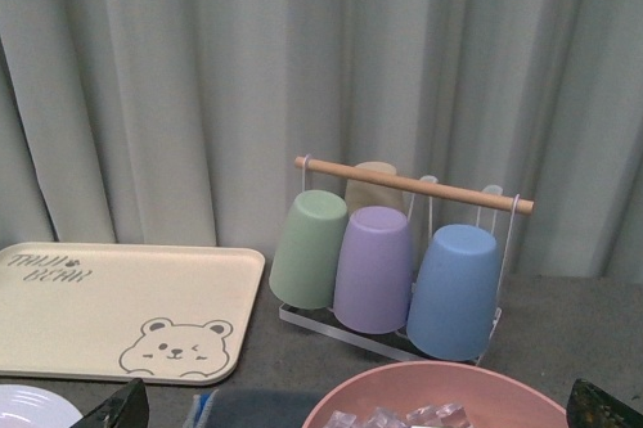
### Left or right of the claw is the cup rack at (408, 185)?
right

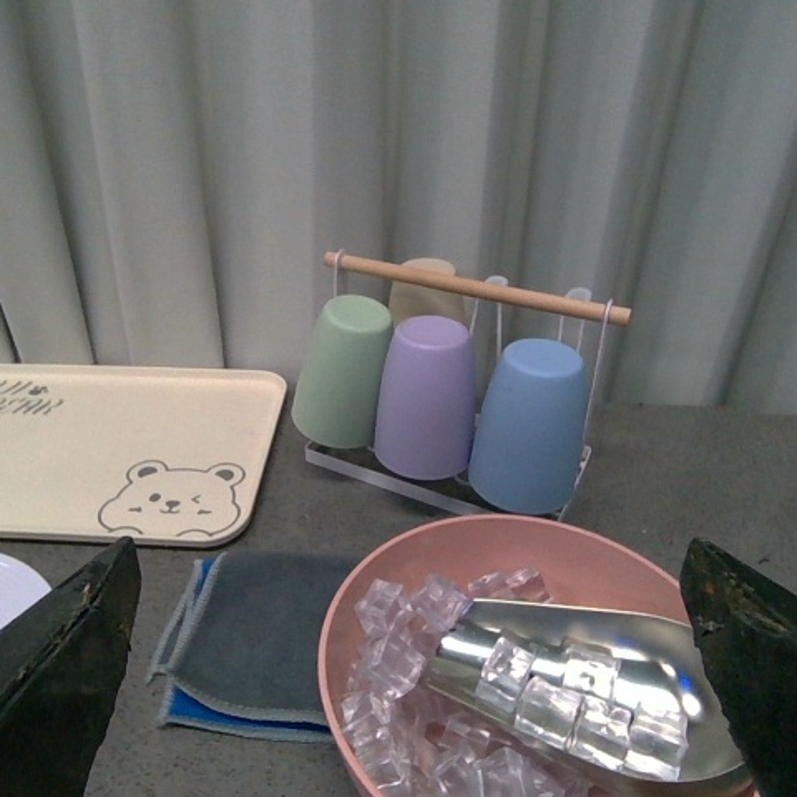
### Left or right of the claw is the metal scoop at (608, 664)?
right

